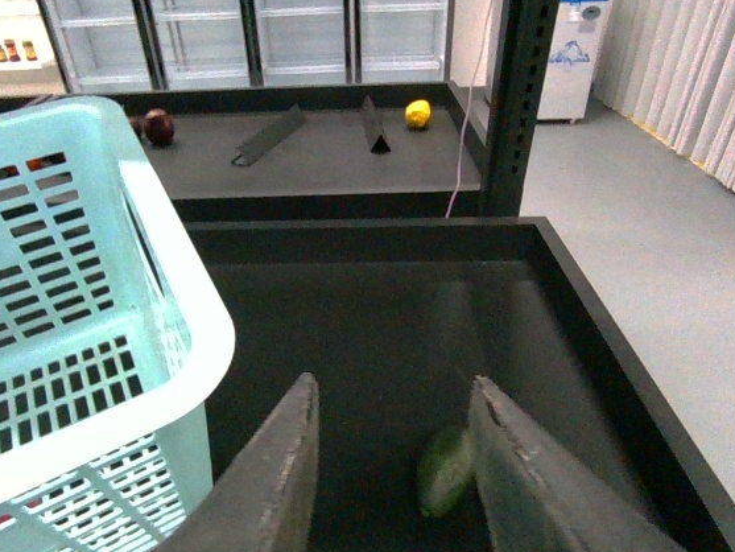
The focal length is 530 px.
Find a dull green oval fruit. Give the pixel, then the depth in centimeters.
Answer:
(445, 473), 49.2 centimeters

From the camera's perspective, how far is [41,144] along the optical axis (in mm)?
353

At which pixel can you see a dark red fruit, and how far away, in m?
(159, 127), 1.307 m

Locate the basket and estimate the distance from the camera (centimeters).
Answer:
(61, 285), 40.1 centimeters

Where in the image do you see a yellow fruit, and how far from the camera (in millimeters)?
(418, 112), 1399 millimeters

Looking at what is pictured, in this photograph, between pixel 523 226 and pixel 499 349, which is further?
pixel 523 226

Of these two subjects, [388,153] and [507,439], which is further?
[388,153]

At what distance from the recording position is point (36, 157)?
0.354m

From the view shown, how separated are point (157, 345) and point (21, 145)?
0.170m

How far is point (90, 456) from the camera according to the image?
0.162 metres

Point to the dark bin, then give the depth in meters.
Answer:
[587,312], 0.665 meters

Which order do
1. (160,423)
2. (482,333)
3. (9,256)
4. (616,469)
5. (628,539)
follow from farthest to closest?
(482,333), (616,469), (9,256), (160,423), (628,539)

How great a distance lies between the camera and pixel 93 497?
8.49 inches

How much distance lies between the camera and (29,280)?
386 millimetres

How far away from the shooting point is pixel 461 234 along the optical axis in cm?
85.6

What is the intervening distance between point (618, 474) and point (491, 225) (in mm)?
424

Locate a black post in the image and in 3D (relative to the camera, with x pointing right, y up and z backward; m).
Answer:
(521, 86), at (0.221, 0.272, -0.759)

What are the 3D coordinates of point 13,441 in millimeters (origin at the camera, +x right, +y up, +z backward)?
(-254, -119, -366)

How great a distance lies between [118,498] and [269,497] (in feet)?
0.657

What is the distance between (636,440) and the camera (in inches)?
21.60

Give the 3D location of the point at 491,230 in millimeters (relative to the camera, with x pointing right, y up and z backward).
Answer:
(200, 74, -855)

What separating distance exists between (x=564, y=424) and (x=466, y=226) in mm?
359

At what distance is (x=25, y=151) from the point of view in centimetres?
35.0
